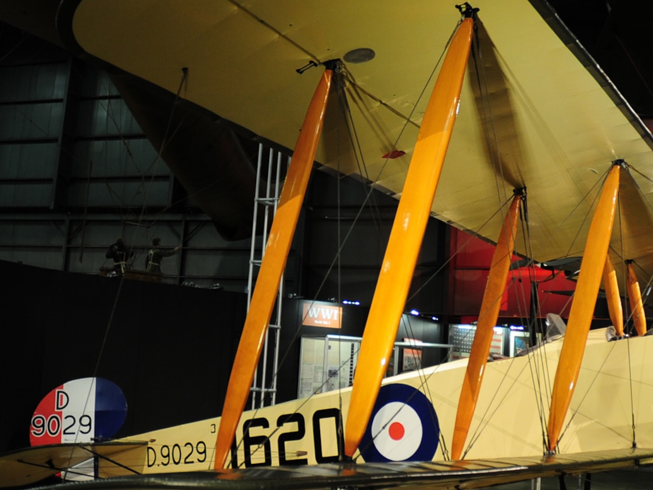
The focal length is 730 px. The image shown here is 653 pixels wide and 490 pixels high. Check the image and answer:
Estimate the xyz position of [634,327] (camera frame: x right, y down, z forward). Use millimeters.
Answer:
(2729, 732, 6333)

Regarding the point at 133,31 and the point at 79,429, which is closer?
the point at 133,31

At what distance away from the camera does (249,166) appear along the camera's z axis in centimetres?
1276

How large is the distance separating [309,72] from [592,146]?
6.26 ft

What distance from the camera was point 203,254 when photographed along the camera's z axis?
19.1 m

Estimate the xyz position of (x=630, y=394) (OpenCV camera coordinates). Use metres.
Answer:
(2.20, 1.09, 5.21)

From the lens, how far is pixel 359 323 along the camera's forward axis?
14.7 metres

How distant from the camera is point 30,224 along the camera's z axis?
2046 centimetres

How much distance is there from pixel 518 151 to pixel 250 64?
1921mm

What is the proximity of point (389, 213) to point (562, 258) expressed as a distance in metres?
10.5

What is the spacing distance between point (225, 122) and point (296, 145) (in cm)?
87

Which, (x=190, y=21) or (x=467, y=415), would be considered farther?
(x=467, y=415)

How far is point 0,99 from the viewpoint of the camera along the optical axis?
69.8 ft

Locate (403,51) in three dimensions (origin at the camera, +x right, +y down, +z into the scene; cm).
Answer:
(40, -100, 368)

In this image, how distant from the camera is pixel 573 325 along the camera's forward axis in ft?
14.4

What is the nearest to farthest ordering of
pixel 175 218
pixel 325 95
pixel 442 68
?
pixel 442 68 → pixel 325 95 → pixel 175 218

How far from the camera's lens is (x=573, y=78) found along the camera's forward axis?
3.73m

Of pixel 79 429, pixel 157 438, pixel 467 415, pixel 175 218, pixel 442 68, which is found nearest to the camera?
pixel 442 68

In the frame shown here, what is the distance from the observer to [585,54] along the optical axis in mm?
3443

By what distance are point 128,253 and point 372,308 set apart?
863 centimetres

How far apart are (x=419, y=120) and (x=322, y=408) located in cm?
229

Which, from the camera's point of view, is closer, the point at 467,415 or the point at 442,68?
the point at 442,68

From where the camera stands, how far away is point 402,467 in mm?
2940
